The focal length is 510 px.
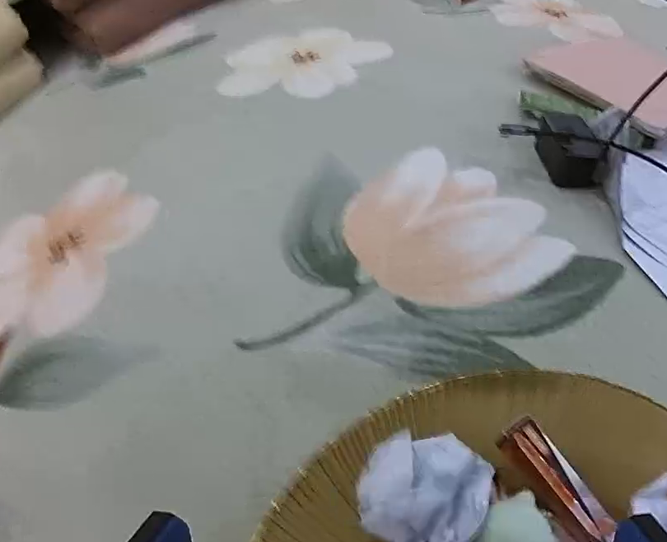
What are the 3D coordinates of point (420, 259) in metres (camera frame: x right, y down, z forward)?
(0.062, -0.009, 0.364)

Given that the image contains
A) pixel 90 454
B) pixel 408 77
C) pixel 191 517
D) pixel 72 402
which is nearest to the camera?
pixel 191 517

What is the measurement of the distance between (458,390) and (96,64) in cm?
75.5

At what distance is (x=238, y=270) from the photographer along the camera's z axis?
1.238 feet

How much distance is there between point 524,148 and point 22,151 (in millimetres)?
601

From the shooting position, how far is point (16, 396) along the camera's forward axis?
0.334 m

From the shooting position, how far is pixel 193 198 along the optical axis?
17.30 inches

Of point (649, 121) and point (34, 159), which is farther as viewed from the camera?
point (34, 159)

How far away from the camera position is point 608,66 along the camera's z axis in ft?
1.649

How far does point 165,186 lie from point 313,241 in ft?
0.562

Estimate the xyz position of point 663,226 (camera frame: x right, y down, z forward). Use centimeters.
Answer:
(27.3, -4.9, 36.4)

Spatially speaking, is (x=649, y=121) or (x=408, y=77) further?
(x=408, y=77)

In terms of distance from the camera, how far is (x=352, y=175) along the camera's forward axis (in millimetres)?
431

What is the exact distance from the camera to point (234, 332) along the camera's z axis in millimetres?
343

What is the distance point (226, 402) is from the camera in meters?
0.310

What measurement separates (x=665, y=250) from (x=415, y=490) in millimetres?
300

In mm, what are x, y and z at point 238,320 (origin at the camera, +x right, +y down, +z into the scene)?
(-66, 33, 349)

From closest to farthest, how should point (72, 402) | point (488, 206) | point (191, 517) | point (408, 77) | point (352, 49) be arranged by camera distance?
point (191, 517), point (72, 402), point (488, 206), point (408, 77), point (352, 49)

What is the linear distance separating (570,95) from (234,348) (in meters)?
0.434

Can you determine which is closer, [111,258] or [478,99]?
[111,258]

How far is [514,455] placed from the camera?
222 mm

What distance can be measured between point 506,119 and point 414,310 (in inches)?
9.94

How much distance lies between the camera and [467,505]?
19.1cm
